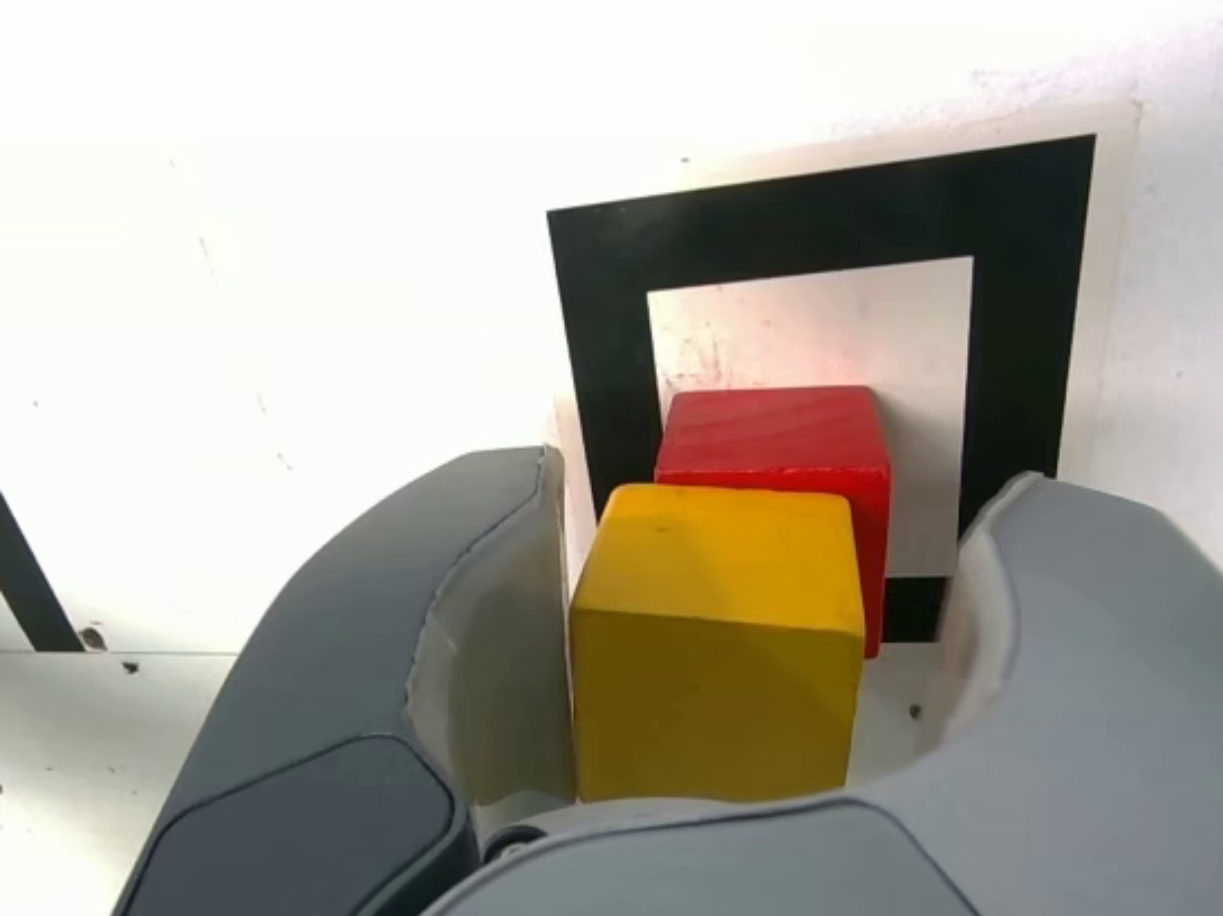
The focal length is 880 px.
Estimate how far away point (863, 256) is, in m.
0.165
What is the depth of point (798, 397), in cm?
17.6
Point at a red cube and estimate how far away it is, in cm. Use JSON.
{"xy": [811, 440], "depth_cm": 15.7}
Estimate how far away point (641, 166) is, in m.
0.166
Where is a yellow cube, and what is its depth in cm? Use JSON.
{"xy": [717, 612], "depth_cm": 12.1}
